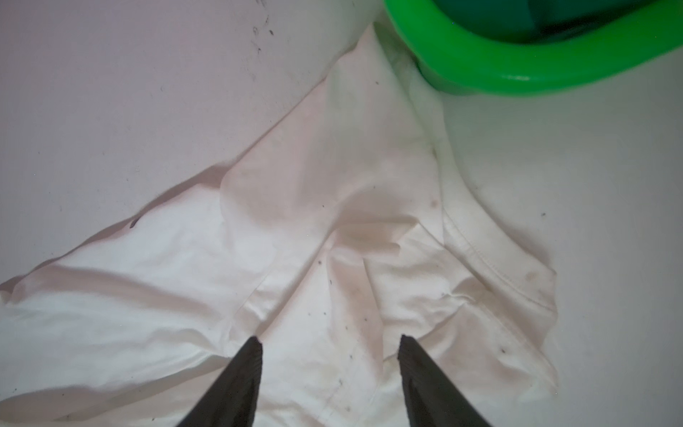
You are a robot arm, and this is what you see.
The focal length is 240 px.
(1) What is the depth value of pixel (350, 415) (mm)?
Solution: ~195 millimetres
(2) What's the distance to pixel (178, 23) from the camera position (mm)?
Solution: ~214 millimetres
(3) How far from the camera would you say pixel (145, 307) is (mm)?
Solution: ~217 millimetres
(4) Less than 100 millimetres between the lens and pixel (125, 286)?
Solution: no
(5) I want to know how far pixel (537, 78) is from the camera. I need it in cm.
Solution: ~9.1 centimetres
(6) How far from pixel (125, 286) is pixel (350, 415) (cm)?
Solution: ~23.3 centimetres
